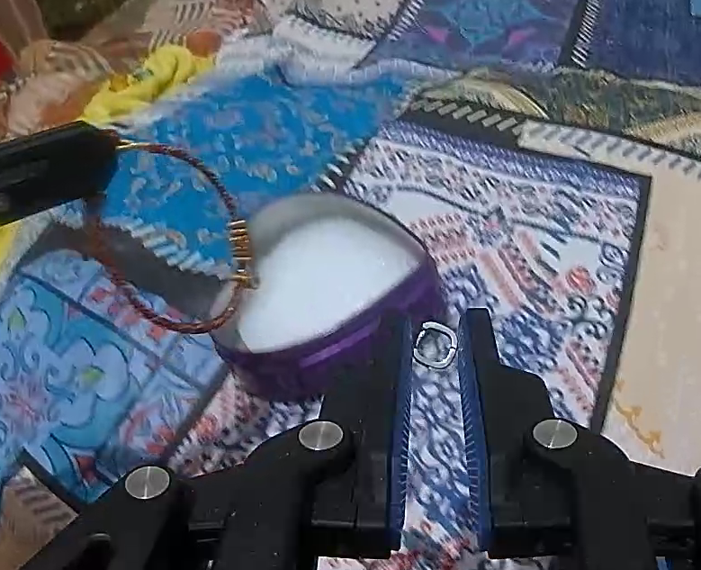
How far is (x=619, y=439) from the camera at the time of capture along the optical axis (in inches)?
7.96

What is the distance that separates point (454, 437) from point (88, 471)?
17.0 cm

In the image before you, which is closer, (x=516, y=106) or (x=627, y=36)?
(x=516, y=106)

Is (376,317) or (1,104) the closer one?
(376,317)

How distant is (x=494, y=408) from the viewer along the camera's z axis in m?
0.086

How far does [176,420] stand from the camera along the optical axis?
0.834 feet

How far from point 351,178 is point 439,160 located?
0.176 ft

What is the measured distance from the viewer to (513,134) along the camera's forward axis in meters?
0.329

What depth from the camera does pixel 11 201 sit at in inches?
4.59

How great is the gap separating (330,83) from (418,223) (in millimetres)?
267

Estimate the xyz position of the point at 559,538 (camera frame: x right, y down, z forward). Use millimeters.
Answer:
(26, 35, 65)

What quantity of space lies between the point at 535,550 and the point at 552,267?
218mm

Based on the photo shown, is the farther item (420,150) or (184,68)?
(184,68)

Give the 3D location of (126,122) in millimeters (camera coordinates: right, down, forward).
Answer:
(-228, -152, 508)

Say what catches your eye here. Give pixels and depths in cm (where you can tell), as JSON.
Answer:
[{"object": "purple heart-shaped tin", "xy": [341, 345], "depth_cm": 22.0}, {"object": "small silver ring", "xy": [439, 345]}]

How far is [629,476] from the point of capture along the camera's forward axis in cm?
6.5

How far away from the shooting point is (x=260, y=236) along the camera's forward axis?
27.8cm

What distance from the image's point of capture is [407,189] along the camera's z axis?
31.1cm
